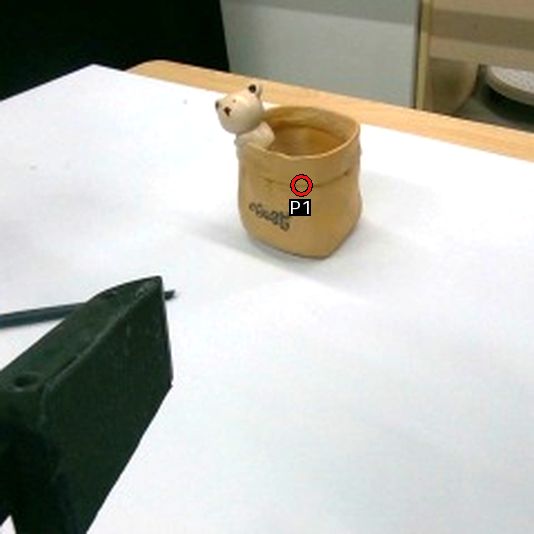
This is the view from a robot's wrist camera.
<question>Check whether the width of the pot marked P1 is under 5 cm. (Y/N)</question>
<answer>N.</answer>
